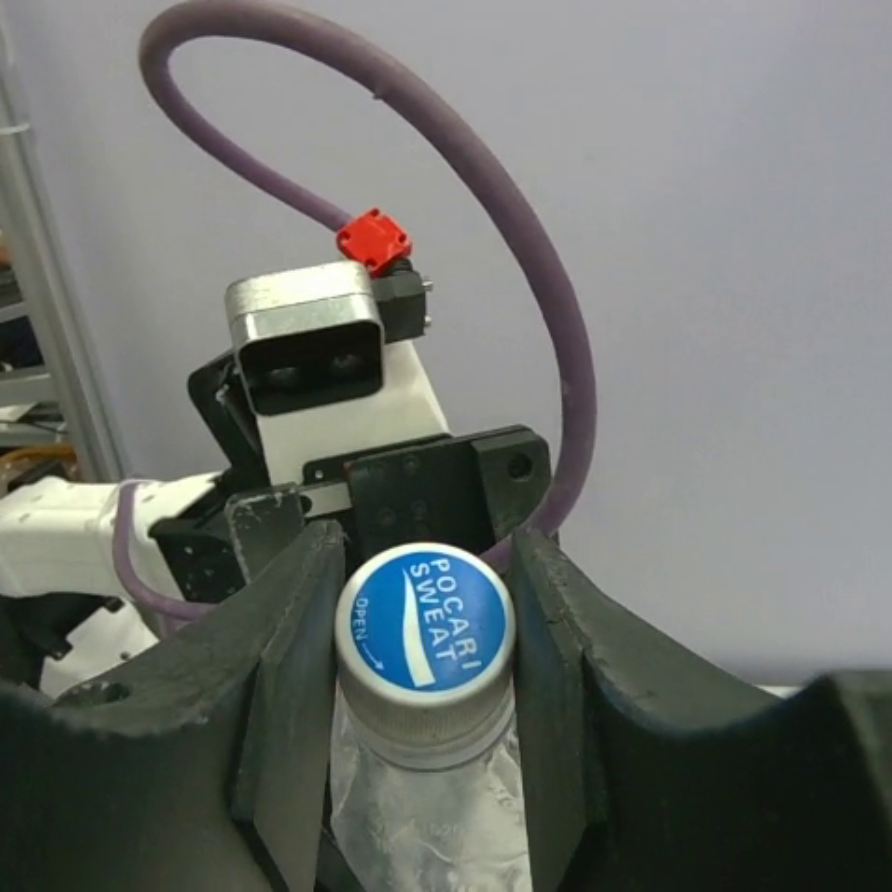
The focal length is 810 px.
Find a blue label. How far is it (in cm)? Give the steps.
Pixel: (428, 622)
Edge pixels: (358, 649), (496, 594)
Size in pixels = √((496 - 358)² + (649 - 594)²) = 149 px
Real size ≈ 2.4 cm
Depth = focal length · real size / size in pixels = 810 · 2.4 / 149 = 13.0 cm
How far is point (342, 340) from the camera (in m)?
0.229
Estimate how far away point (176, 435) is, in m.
0.721
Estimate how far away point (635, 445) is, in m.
0.663
